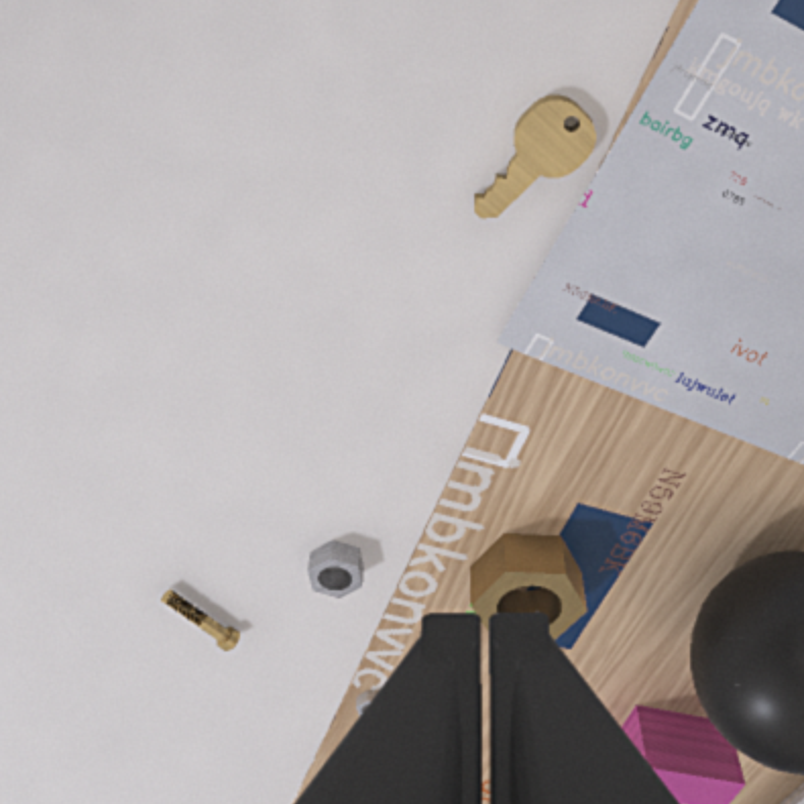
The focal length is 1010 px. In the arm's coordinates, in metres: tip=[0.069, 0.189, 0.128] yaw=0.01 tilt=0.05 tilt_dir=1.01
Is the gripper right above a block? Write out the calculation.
Block: at (686, 756)
Spot straight below the gripper: (464, 116)
Offset right in the picture: about 0.077 m
Offset up in the picture: about -0.232 m
Picture right, in the arm's axes = (cos(yaw), sin(yaw)) = (cos(0.01), sin(0.01)) = (1.000, 0.010)
Picture up, in the arm's axes = (-sin(yaw), cos(yaw)) = (-0.010, 1.000)
Move = offset right * picture right + offset up * picture up = 0.077 * (1.000, 0.010) + (-0.232) * (-0.010, 1.000) = (0.079, -0.231) m
Goal = tip + move = (0.069, 0.189) + (0.079, -0.231) = (0.148, -0.042) m
Distance to move = sqrt(0.079^2 + (-0.231)^2) = 0.244 m
Lined up (within 0.02 m)? 0.244 >= 0.02, so no
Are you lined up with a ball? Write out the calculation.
Ball: at (802, 662)
Spot straight below the gripper: (464, 116)
Offset right in the picture: about 0.092 m
Offset up in the picture: about -0.137 m
Picture right, in the arm's axes = (cos(yaw), sin(yaw)) = (cos(0.01), sin(0.01)) = (1.000, 0.010)
Picture up, in the arm's axes = (-sin(yaw), cos(yaw)) = (-0.010, 1.000)
Move = offset right * picture right + offset up * picture up = 0.092 * (1.000, 0.010) + (-0.137) * (-0.010, 1.000) = (0.093, -0.136) m
Goal = tip + move = (0.069, 0.189) + (0.093, -0.136) = (0.162, 0.053) m
Distance to move = sqrt(0.093^2 + (-0.136)^2) = 0.165 m
Lined up (within 0.02 m)? 0.165 >= 0.02, so no
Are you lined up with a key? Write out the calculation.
Key: at (540, 151)
Spot straight below the gripper: (464, 116)
Offset right in the picture: about 0.019 m
Offset up in the picture: about -0.007 m
Picture right, in the arm's axes = (cos(yaw), sin(yaw)) = (cos(0.01), sin(0.01)) = (1.000, 0.010)
Picture up, in the arm's axes = (-sin(yaw), cos(yaw)) = (-0.010, 1.000)
Move = offset right * picture right + offset up * picture up = 0.019 * (1.000, 0.010) + (-0.007) * (-0.010, 1.000) = (0.019, -0.007) m
Goal = tip + move = (0.069, 0.189) + (0.019, -0.007) = (0.088, 0.182) m
Distance to move = sqrt(0.019^2 + (-0.007)^2) = 0.02025 m
Lined up (within 0.02 m)? 0.02025 >= 0.02, so no
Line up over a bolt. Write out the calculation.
Bolt: at (202, 621)
Spot straight below the gripper: (464, 116)
Offset right in the picture: about -0.089 m
Offset up in the picture: about -0.170 m
Picture right, in the arm's axes = (cos(yaw), sin(yaw)) = (cos(0.01), sin(0.01)) = (1.000, 0.010)
Picture up, in the arm's axes = (-sin(yaw), cos(yaw)) = (-0.010, 1.000)
Move = offset right * picture right + offset up * picture up = -0.089 * (1.000, 0.010) + (-0.170) * (-0.010, 1.000) = (-0.087, -0.171) m
Goal = tip + move = (0.069, 0.189) + (-0.087, -0.171) = (-0.018, 0.018) m
Distance to move = sqrt((-0.087)^2 + (-0.171)^2) = 0.192 m
Lined up to begin with (within 0.02 m)? 0.192 >= 0.02, so no
